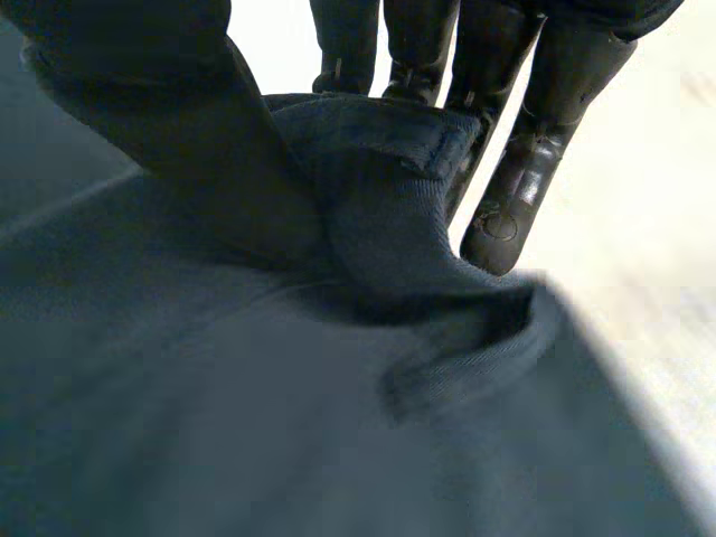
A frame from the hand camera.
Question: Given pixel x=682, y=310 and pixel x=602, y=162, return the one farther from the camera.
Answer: Pixel x=602, y=162.

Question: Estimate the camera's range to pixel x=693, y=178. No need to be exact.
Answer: 56 cm from the camera.

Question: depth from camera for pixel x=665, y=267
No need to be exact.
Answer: Roughly 55 cm.

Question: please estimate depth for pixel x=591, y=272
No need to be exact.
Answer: Depth: 59 cm.

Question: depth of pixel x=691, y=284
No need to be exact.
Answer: 53 cm, roughly.

